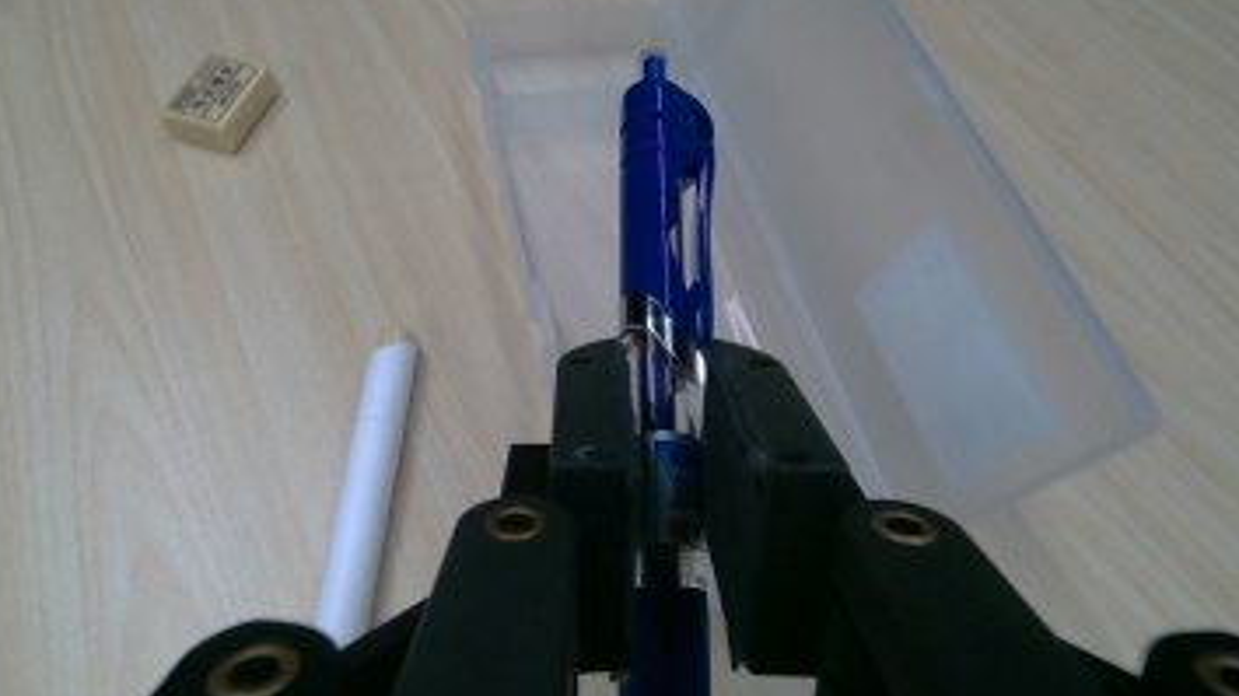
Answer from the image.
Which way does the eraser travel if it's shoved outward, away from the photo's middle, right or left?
Left.
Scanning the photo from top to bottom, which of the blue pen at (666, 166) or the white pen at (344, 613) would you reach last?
The white pen.
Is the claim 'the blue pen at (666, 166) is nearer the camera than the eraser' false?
No.
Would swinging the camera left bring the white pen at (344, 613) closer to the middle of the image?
Yes.
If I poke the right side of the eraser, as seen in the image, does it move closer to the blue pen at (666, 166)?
No.
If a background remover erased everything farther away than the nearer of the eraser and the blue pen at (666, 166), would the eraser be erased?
Yes.
